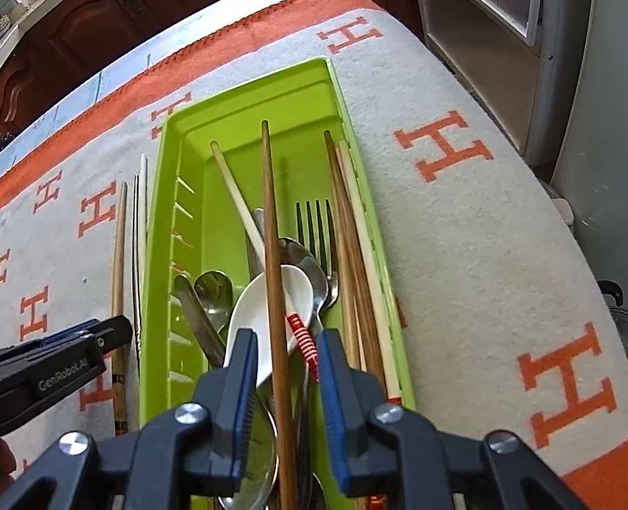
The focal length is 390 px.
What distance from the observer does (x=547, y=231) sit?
0.573ft

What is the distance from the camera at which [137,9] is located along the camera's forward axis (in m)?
0.801

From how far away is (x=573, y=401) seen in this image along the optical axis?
0.136 m

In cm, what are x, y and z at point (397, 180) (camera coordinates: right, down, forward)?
(4.9, -4.3, 21.4)

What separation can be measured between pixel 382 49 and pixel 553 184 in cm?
65.0

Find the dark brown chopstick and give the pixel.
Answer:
[272, 284]

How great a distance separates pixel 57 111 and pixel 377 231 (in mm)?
536

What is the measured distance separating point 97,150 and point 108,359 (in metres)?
0.226

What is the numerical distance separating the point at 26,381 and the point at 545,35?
73.7cm

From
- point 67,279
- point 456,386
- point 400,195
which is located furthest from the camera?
point 67,279

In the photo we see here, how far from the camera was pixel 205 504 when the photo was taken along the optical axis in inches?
6.22

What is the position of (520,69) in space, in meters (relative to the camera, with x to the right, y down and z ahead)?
(0.423, -0.364, 0.619)

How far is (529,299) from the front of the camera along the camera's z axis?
0.163m

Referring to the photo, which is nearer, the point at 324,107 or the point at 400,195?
the point at 400,195

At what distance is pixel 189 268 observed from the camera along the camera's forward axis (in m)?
0.215

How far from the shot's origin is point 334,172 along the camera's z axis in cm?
22.1

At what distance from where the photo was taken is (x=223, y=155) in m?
0.263

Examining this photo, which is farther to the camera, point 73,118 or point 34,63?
point 34,63
